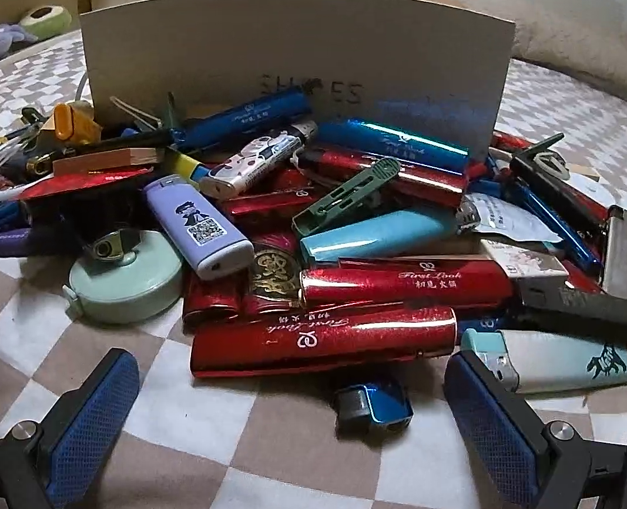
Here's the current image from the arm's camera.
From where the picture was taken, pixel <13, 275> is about 0.130 m away.
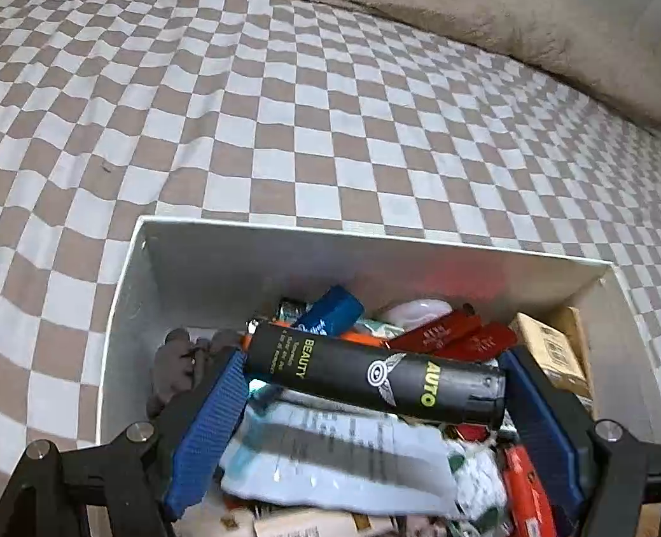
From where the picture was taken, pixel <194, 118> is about 0.355 m away.
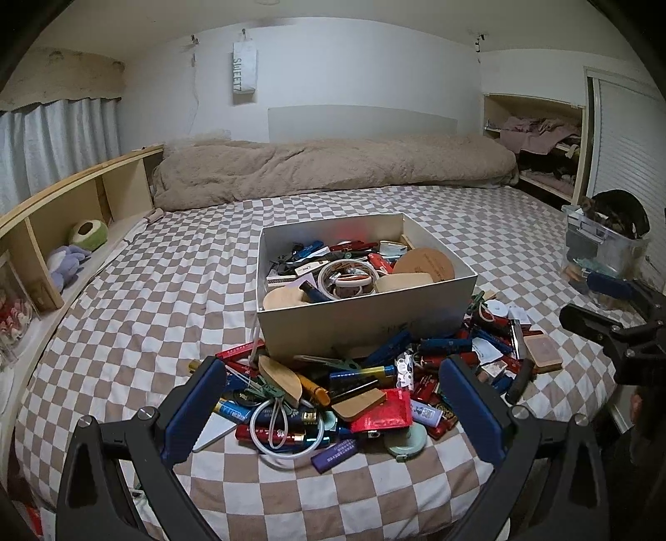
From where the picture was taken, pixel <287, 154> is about 1.056 m away.
